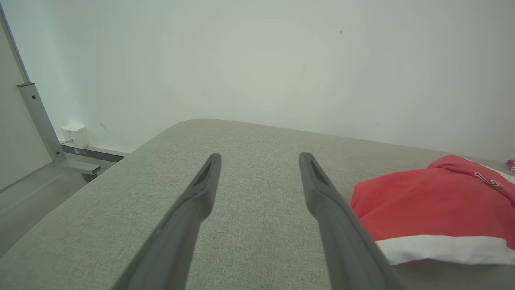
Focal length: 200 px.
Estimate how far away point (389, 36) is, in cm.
52.4
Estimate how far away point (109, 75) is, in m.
0.685
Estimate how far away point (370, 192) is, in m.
0.232
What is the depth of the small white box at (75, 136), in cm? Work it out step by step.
Real span ≈ 10.7 cm
Opposite edges: (71, 124), (80, 148)
Apparent span = √((80 - 71)² + (148 - 124)²) = 26 px
Depth = focal length · real span / apparent span = 200 · 10.7 / 26 = 82.3 cm
